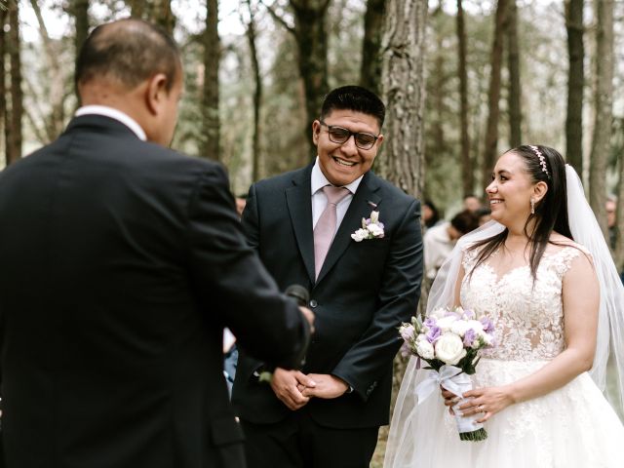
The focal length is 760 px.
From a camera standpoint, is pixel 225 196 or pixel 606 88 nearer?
pixel 225 196

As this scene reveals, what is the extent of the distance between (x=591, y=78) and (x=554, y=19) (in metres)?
4.11

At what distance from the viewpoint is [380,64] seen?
673 centimetres

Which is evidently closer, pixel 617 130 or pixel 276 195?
pixel 276 195

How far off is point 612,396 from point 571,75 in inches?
255

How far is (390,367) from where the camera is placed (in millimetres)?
3982

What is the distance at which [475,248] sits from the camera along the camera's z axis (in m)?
4.58

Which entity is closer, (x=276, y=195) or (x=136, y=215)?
(x=136, y=215)

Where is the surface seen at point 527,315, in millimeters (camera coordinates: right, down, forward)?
(1186, 447, 4176)

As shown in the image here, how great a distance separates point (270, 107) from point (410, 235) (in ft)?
65.9

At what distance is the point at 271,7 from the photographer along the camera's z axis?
1545cm

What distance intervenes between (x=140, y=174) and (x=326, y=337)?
1729 mm

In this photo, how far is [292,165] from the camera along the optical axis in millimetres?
23156

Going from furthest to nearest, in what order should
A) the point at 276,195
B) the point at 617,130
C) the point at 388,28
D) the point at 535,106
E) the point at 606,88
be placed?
the point at 535,106, the point at 617,130, the point at 606,88, the point at 388,28, the point at 276,195

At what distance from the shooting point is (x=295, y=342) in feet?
7.99

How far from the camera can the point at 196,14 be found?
669 inches

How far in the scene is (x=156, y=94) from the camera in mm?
2395

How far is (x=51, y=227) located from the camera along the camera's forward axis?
2.26 metres

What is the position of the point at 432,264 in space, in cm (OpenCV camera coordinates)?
(185, 47, 1166)

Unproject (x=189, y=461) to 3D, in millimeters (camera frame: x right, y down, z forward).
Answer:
(-387, 720, 2406)

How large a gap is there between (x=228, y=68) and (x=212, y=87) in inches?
470

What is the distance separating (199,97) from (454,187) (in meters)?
8.34

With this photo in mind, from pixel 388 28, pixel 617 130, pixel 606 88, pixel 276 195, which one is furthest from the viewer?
pixel 617 130
